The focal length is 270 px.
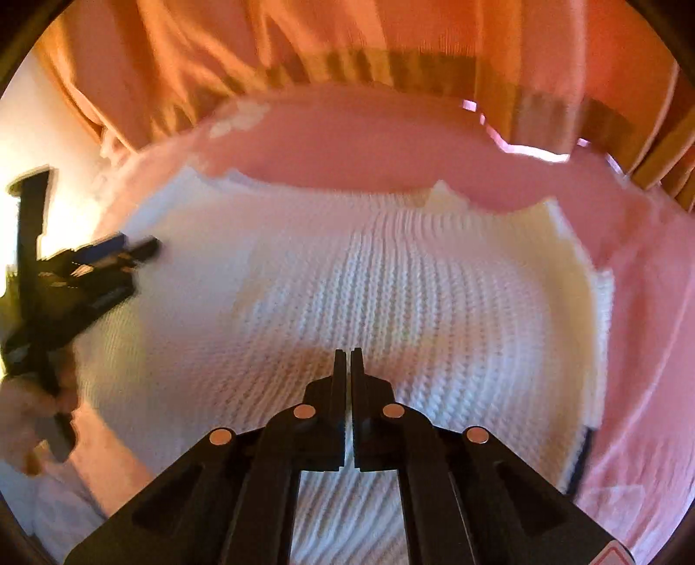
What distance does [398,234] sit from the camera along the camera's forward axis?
0.172 metres

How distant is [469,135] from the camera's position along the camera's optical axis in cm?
23.7

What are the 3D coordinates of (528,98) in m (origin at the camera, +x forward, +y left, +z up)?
(0.166, -0.173, 0.188)

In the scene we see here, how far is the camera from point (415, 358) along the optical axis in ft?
0.414

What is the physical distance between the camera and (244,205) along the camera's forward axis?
0.215m

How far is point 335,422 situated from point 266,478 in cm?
2.9

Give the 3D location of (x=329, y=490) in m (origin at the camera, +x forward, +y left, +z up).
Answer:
(0.096, 0.009, -0.089)

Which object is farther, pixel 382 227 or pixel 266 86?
pixel 266 86

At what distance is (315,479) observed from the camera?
0.100 meters

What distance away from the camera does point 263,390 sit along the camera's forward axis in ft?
0.419

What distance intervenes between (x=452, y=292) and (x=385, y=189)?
12.3 cm

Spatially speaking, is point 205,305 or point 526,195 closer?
point 205,305

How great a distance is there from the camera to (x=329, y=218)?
0.621ft

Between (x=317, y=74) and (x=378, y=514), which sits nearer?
(x=378, y=514)

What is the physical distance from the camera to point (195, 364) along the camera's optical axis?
14.0 centimetres

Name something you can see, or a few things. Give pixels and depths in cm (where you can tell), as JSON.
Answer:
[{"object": "blanket", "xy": [643, 347]}, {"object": "sweater", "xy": [369, 283], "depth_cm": 15.3}]

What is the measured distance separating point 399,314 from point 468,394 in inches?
2.17

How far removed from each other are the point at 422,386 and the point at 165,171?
42.9cm
